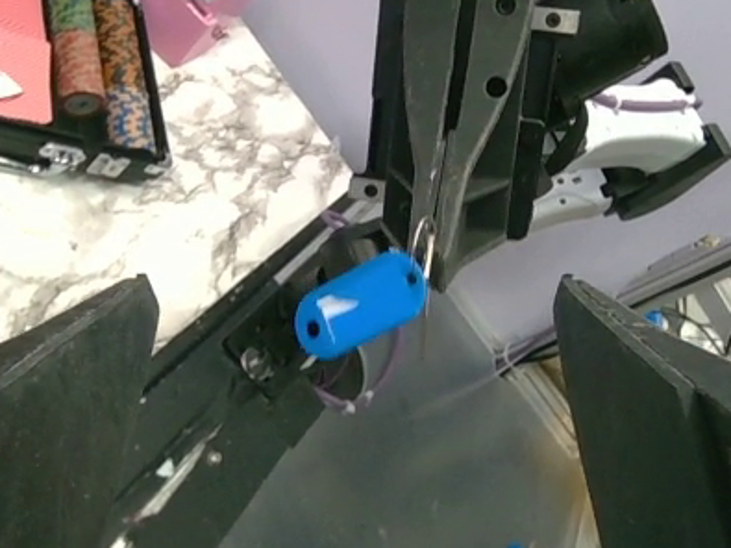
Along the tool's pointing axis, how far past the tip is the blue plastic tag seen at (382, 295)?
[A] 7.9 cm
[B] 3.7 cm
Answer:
B
